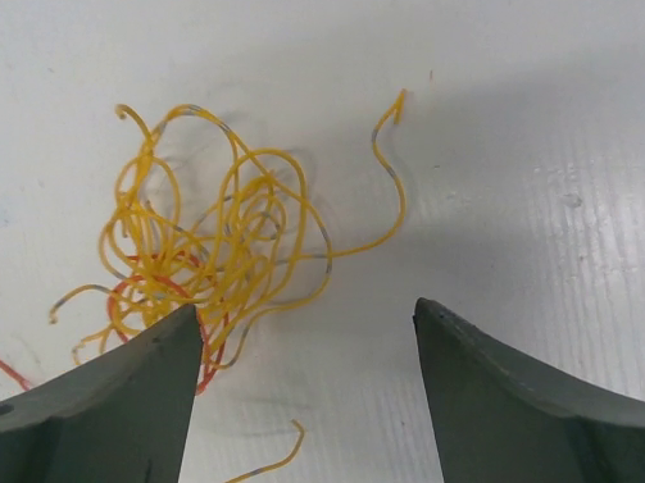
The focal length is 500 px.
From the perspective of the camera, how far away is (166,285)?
186 millimetres

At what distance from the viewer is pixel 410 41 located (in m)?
0.168

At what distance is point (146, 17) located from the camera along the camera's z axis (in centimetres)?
19.8

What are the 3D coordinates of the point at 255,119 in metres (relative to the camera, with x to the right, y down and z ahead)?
(-0.025, -0.045, 0.186)

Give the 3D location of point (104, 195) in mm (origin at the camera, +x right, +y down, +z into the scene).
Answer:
(-92, -19, 208)

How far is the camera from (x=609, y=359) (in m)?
0.155

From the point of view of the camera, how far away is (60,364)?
221 mm

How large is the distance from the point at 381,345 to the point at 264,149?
0.272ft

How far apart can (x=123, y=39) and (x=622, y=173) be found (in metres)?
0.188

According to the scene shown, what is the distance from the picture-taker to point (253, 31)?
0.606ft

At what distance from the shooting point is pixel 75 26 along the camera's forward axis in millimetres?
208

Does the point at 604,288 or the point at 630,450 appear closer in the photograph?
the point at 630,450

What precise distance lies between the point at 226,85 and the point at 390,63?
62 millimetres

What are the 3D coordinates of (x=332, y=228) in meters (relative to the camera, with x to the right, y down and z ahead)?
(0.004, -0.005, 0.179)

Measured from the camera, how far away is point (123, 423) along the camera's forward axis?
0.088 metres

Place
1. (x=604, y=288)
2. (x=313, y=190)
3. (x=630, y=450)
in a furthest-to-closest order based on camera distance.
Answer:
(x=313, y=190), (x=604, y=288), (x=630, y=450)

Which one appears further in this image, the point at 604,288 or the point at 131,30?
the point at 131,30

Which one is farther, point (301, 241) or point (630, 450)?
point (301, 241)

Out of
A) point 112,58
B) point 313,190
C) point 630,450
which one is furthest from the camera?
point 112,58

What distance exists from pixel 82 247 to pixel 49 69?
7.8 centimetres

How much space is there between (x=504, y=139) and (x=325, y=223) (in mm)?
66

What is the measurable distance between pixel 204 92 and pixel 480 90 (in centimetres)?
10.1

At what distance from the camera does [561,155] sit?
156 mm
